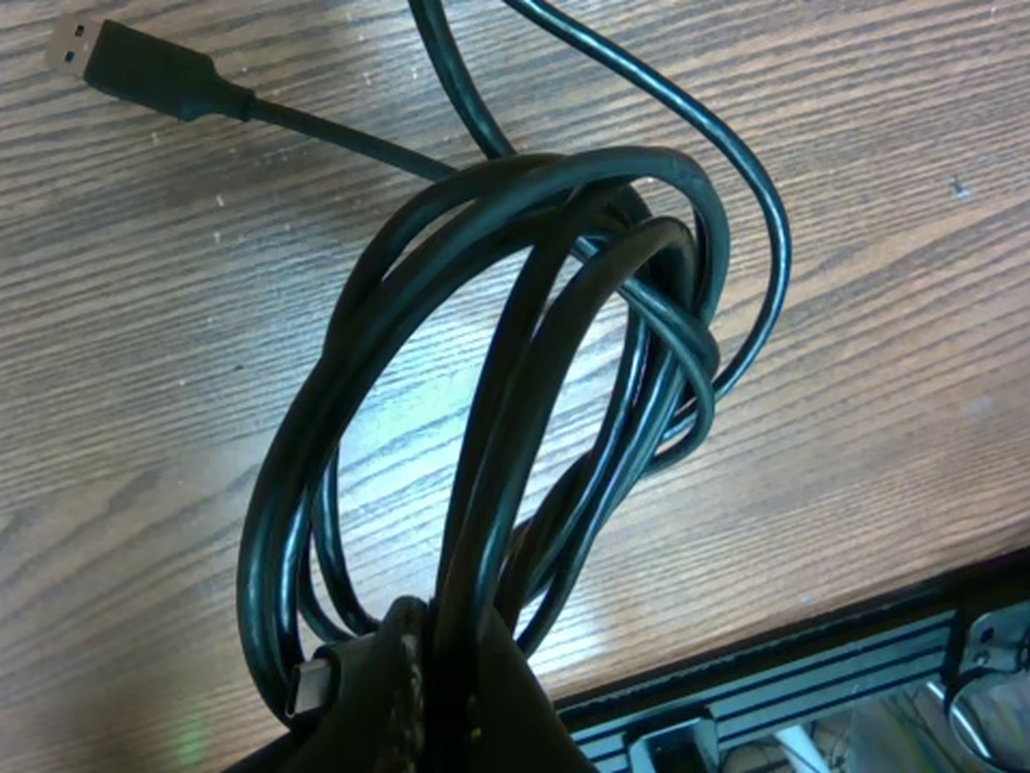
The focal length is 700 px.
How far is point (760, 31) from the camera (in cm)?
19.8
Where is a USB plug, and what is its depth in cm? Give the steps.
Location: (131, 65)
Endpoints: (140, 103), (162, 41)
Span in pixels = sqrt((162 - 140)^2 + (103 - 41)^2) = 66 px
Physical span: about 1.6 cm
Distance from the camera = focal length * physical span / span in pixels = 700 * 1.6 / 66 = 17.0 cm
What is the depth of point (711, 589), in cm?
32.9
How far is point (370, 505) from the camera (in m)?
0.266
